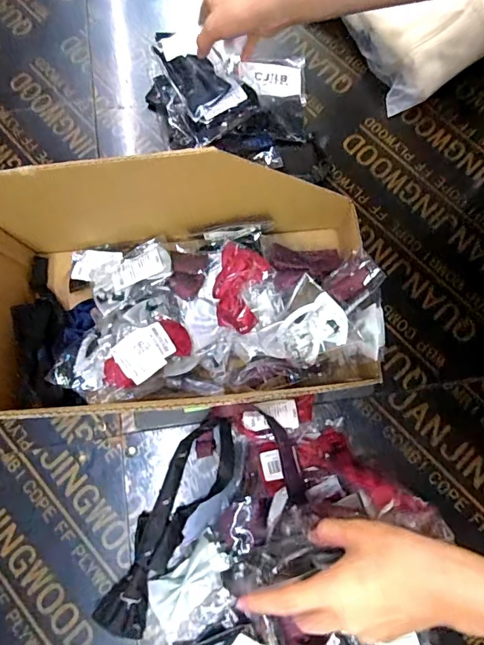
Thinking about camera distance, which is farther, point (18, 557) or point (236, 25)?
point (18, 557)

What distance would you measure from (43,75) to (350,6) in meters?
0.45

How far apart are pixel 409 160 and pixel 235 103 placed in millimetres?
245

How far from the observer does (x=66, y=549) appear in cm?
51.8

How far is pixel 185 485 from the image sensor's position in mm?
530

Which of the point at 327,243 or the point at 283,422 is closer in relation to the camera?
the point at 283,422

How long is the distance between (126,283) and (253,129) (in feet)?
0.85

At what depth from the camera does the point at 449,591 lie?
1.039ft

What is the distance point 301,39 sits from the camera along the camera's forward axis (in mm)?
606

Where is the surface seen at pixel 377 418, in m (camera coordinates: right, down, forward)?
(0.157, 0.105, 0.531)

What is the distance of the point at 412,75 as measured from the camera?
0.55 metres

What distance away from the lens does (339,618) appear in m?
0.34

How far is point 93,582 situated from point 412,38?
743mm

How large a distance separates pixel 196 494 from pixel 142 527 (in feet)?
0.22

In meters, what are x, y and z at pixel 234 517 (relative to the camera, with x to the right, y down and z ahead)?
(-0.008, 0.194, 0.479)

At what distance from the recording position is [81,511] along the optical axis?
52.4 centimetres

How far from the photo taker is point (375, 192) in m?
0.58

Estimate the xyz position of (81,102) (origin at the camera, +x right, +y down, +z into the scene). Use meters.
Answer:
(-0.229, -0.318, 0.608)

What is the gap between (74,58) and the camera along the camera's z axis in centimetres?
62.0

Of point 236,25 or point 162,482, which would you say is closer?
point 236,25

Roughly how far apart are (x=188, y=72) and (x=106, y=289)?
28.6 centimetres
